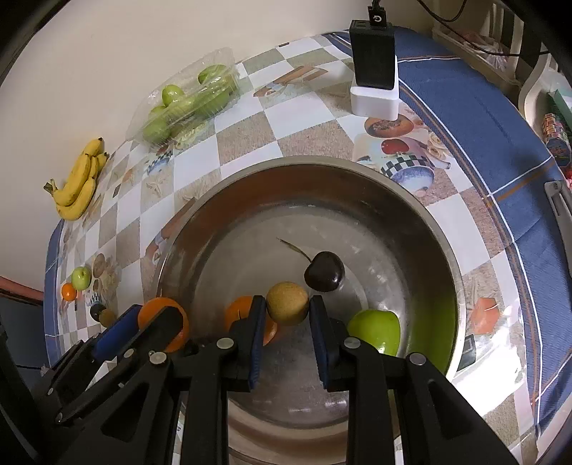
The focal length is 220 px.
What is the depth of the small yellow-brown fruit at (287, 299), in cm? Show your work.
True size: about 2.6 cm
Edges: (287, 281), (287, 325)
Apparent size = 325 - 281 = 44 px
Distance = focal length * true size / apparent size = 220 * 2.6 / 44 = 13.0 cm
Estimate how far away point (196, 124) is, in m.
0.265
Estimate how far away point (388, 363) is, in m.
0.069
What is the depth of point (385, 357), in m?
0.073
